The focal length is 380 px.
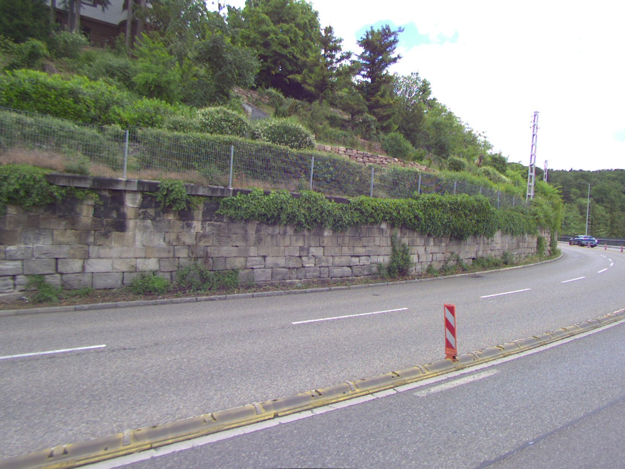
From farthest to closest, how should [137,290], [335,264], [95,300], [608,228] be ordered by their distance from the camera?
[608,228] > [335,264] > [137,290] > [95,300]

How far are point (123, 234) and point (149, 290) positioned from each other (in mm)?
1363

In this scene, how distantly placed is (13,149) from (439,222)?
13.3m

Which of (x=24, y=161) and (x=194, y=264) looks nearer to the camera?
(x=24, y=161)

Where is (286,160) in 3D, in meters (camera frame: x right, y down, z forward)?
(-0.80, -2.17, 11.81)

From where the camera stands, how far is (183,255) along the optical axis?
9.52 metres

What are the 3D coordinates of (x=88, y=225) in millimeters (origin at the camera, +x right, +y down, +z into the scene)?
(-4894, -196, 8394)

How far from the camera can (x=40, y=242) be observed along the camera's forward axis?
7996 millimetres

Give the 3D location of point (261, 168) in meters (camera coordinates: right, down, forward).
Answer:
(-1.54, -1.89, 11.49)

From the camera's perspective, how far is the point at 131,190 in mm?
8844

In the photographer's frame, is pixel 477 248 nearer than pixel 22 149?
No

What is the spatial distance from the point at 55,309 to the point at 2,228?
6.16 ft

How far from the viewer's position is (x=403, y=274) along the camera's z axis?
13619 mm

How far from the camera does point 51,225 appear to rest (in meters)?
8.09

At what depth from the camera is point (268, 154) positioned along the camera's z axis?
440 inches

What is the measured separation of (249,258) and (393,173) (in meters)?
6.76

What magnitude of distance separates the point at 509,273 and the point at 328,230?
8594mm

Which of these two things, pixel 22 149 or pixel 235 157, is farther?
pixel 235 157

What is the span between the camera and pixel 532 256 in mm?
22971

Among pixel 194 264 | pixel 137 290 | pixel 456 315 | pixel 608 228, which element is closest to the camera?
pixel 456 315

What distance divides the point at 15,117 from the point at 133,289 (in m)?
4.38

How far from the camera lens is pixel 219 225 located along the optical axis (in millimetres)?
9949

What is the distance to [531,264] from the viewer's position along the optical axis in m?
19.9
